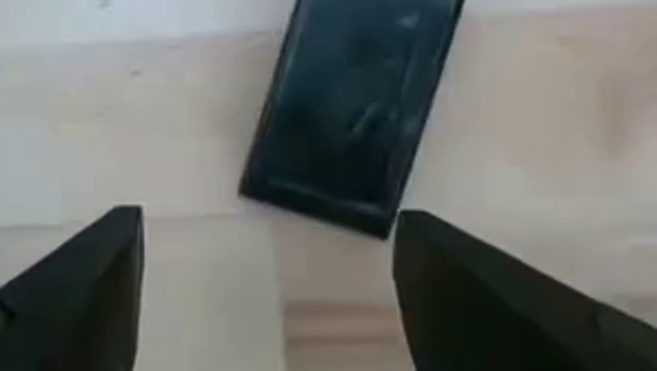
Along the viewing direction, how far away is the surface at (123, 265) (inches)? 3.4
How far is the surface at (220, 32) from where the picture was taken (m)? 0.169
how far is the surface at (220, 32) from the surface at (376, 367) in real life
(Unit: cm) 8.7
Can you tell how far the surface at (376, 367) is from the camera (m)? 0.179
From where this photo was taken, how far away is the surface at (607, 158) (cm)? 18.0
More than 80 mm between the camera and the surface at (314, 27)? yes
